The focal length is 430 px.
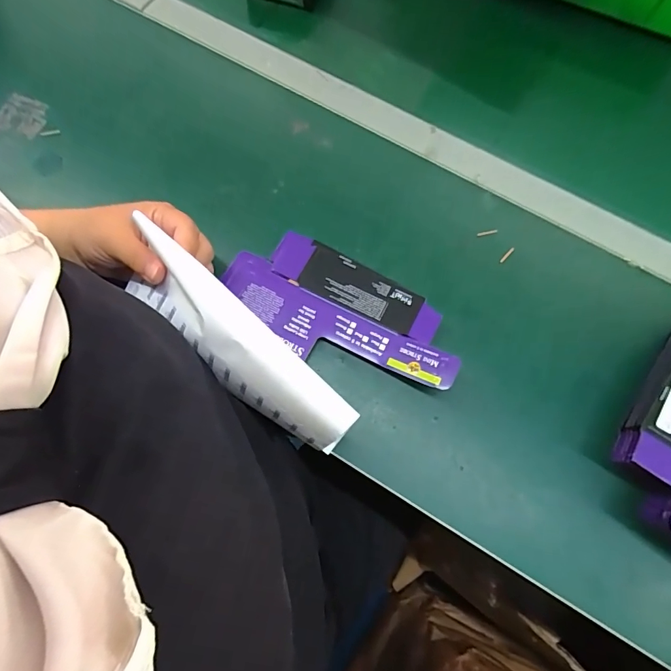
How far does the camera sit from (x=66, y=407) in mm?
191

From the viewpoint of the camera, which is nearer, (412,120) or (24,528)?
(24,528)

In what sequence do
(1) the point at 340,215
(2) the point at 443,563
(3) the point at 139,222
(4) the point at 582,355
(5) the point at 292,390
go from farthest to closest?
1. (2) the point at 443,563
2. (1) the point at 340,215
3. (4) the point at 582,355
4. (3) the point at 139,222
5. (5) the point at 292,390

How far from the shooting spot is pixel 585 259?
0.402 metres

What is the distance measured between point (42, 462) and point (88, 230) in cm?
21.3

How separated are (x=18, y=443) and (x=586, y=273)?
0.437 m

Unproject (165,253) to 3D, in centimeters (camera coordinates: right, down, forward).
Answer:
(-11.9, -5.8, 30.1)

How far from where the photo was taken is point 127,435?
20.7 centimetres

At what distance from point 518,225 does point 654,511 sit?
0.268 m

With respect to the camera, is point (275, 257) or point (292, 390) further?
point (275, 257)

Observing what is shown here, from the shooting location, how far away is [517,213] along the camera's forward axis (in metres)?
0.422

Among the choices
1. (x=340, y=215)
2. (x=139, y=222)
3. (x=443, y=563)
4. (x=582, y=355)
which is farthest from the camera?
(x=443, y=563)

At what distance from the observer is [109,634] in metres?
0.157

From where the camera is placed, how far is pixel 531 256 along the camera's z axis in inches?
15.85

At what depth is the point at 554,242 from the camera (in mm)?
408

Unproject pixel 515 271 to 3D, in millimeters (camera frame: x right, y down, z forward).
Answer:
(168, -60, 399)

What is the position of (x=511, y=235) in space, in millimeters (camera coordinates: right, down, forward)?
(168, -96, 409)

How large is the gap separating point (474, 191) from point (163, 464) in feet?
1.225

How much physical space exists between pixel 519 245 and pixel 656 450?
0.203 m

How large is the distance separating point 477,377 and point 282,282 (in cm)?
19.4

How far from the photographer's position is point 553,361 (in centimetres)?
37.7

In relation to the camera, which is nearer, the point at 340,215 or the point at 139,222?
the point at 139,222

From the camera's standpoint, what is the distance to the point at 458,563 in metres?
0.675
